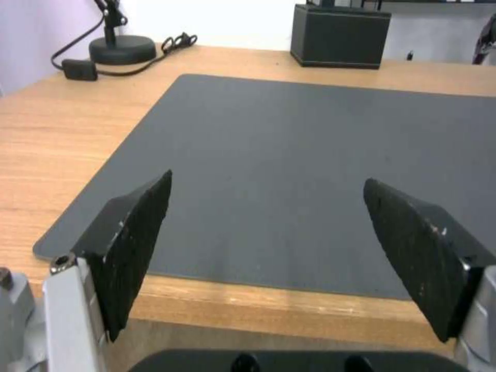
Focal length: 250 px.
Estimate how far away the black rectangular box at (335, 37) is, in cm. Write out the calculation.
Real size ~ 22.0 cm
Edges: (292, 34), (384, 41)
Size in the image = sqrt((384 - 292)**2 + (41 - 34)**2) = 92 px
Distance = focal length * real size / size in the image = 250 * 22.0 / 92 = 59.8 cm
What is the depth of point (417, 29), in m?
2.660
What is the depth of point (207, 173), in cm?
28.4
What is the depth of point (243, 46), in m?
0.739
